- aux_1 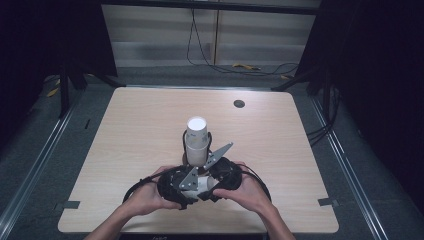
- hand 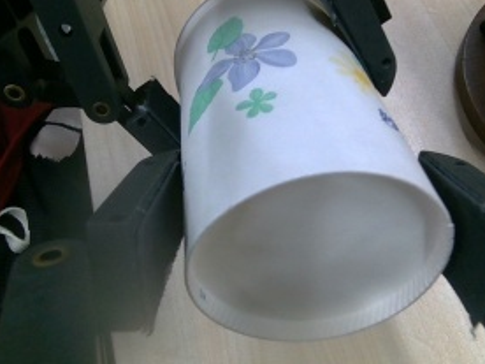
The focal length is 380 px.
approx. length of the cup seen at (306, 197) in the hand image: 3.7 in
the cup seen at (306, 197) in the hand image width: 1.7 in
